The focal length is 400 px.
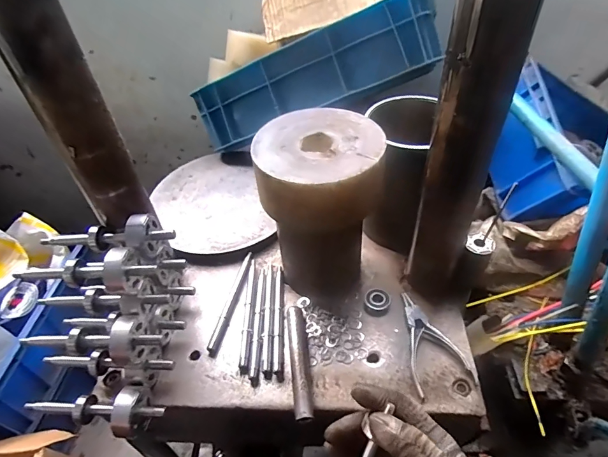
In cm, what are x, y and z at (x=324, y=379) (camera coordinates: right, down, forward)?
(2.5, 17.9, 47.0)

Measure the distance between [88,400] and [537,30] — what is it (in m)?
1.287

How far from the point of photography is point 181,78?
101.5 centimetres

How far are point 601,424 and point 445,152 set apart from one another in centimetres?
36.9

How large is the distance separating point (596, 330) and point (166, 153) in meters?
1.051

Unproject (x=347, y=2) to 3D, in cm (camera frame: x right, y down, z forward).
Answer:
(7.1, -37.1, 65.1)

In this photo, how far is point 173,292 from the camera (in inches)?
20.89

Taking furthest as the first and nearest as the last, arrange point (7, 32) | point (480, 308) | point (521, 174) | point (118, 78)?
point (118, 78) > point (521, 174) > point (480, 308) > point (7, 32)

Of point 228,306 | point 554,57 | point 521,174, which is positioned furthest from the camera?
point 554,57

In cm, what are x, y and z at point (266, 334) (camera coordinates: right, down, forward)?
(-4.8, 13.5, 50.6)

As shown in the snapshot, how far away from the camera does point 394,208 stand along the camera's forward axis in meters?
0.588

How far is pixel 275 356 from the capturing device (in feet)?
1.583

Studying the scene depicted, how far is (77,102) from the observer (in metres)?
0.387

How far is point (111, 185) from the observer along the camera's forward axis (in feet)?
1.498

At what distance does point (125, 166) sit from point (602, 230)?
0.554 m

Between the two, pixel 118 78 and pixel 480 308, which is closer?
pixel 480 308

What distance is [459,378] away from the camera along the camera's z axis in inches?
18.09

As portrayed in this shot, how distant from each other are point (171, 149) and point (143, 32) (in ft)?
1.029

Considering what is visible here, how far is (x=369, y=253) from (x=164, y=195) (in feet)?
1.209

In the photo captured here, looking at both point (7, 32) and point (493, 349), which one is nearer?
point (7, 32)

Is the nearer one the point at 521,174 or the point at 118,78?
the point at 521,174

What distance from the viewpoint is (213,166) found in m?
0.756

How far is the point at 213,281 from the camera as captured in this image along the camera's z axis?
578 millimetres
